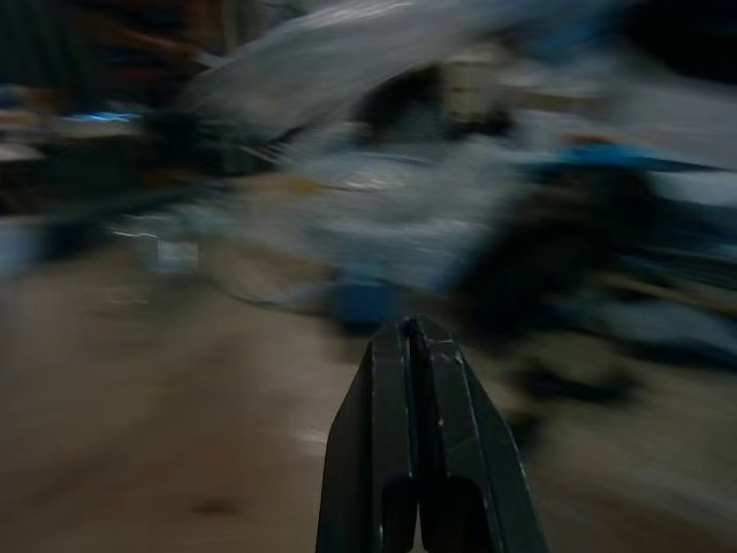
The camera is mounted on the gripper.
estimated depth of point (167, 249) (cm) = 36.6
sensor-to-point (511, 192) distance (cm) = 34.0
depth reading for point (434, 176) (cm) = 37.6
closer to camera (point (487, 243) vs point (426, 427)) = point (426, 427)
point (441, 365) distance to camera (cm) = 8.1
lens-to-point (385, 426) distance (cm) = 6.9
